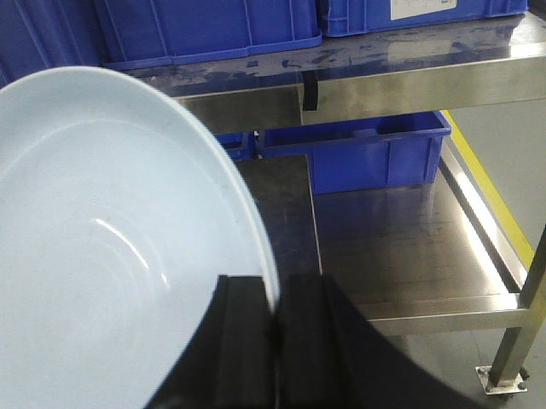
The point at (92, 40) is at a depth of 0.66 m.
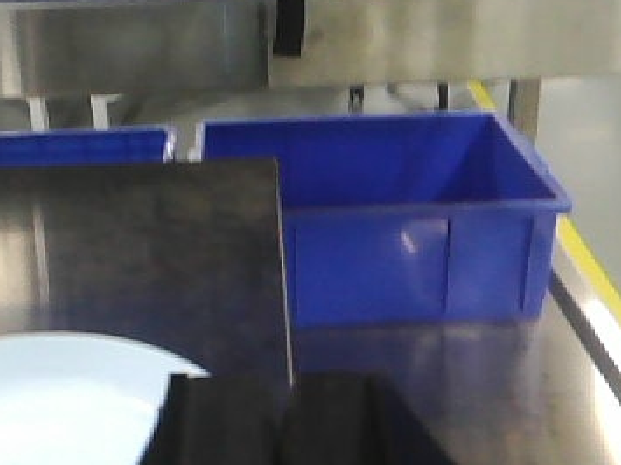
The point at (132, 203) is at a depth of 0.51 m.
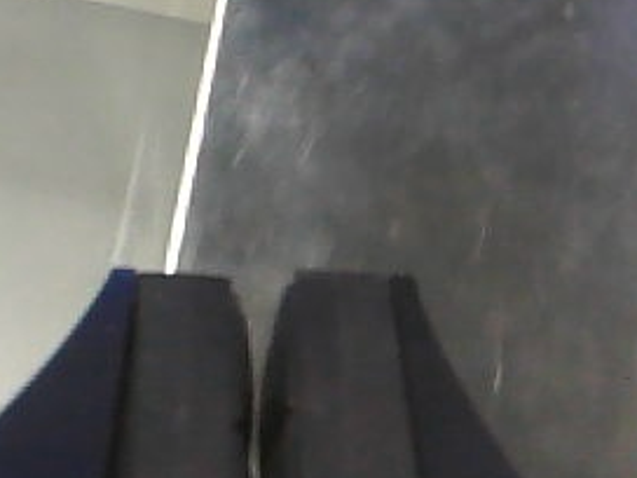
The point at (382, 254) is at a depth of 0.24 m.
